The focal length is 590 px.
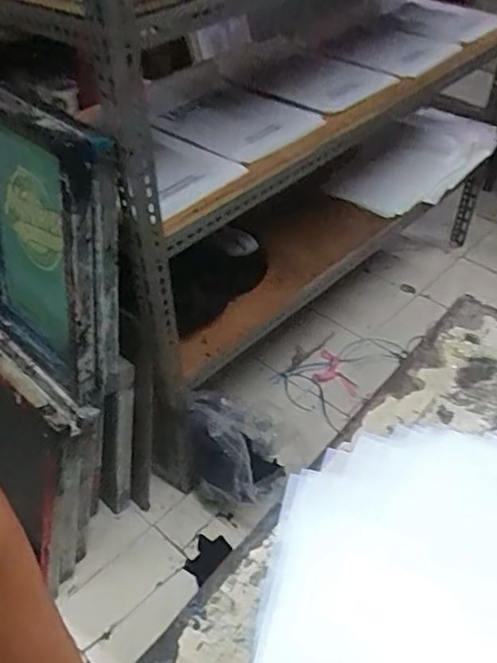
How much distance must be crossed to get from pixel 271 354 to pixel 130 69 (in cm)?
117.4

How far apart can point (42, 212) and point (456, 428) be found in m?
0.748

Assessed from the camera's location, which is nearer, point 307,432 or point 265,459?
point 265,459

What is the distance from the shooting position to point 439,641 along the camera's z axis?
0.570m

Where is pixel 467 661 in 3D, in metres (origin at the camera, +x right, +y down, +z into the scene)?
(0.209, 0.315, 0.554)

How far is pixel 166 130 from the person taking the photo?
1173 mm

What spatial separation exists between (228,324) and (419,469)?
761mm

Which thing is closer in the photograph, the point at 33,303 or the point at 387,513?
the point at 387,513

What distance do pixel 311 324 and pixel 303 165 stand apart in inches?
31.05

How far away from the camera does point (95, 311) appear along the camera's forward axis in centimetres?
100.9

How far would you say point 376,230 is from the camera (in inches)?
64.62

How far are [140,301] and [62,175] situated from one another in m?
0.268

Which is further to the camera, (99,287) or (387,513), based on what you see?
(99,287)

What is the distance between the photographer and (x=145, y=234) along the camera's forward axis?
96.9cm

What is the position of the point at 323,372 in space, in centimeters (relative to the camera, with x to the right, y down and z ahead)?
(22.1, 12.0, 173.3)

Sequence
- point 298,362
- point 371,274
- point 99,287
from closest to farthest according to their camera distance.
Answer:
point 99,287, point 298,362, point 371,274

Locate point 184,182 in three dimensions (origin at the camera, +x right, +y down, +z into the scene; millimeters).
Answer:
(-126, -292, 1170)

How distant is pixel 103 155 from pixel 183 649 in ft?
2.161

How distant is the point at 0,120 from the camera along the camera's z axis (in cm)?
98.2

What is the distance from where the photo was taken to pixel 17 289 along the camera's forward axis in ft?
3.870

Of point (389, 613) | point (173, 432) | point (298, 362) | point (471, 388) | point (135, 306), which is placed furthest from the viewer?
point (298, 362)

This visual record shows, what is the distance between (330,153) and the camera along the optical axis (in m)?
1.170

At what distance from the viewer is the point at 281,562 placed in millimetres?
551
